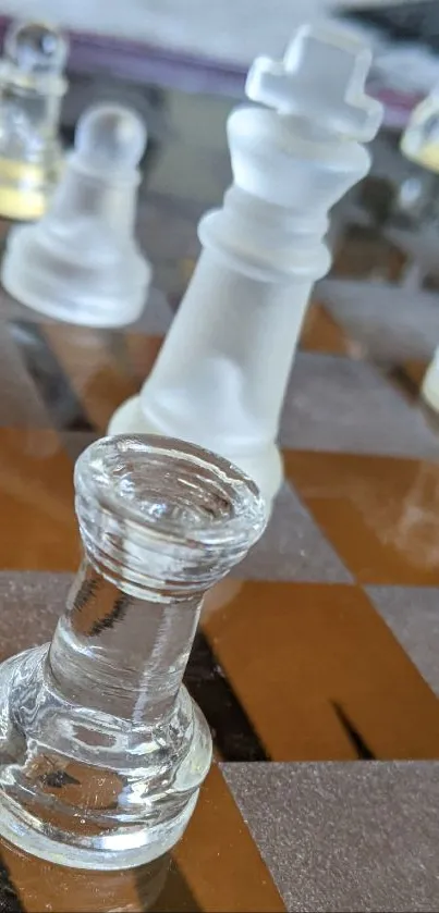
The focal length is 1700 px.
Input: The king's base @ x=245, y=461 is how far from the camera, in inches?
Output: 8.9 inches
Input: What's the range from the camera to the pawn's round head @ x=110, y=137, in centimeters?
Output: 27.2 centimeters
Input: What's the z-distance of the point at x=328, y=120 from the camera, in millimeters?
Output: 213 millimeters
